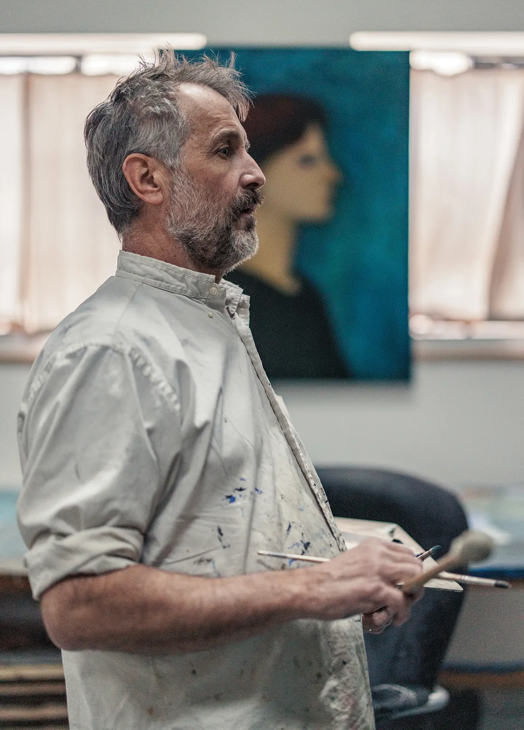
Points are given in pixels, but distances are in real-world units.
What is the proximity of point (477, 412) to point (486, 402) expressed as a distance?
0.05m

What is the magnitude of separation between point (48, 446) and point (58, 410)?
1.5 inches

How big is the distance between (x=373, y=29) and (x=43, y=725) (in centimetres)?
256

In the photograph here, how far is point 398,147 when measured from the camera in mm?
2699

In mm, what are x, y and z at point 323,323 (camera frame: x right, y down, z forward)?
(233, -158, 2760)

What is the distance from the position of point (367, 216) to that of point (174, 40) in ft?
3.19

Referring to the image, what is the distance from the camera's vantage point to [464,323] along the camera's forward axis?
2.80 metres

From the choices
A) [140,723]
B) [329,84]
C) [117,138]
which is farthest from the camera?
[329,84]

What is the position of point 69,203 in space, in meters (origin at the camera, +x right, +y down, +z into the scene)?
(-0.74, -0.62, 2.80)

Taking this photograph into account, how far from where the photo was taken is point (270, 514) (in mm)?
856

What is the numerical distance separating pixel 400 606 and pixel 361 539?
34 cm

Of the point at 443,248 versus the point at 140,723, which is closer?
the point at 140,723

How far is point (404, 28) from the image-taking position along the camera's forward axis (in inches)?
106

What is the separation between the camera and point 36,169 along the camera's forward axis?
2.80m

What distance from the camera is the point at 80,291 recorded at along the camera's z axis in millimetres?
2832

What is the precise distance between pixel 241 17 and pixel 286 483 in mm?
2286

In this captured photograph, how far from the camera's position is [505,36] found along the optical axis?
2.71 m

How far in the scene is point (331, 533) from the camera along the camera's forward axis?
97cm

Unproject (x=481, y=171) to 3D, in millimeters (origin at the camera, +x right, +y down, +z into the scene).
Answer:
(838, -739, 2771)

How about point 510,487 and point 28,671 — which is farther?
point 510,487

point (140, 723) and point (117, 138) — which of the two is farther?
point (117, 138)

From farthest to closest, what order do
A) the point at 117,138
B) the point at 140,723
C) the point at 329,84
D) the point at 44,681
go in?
the point at 329,84 > the point at 44,681 > the point at 117,138 > the point at 140,723

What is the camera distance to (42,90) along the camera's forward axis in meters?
2.78
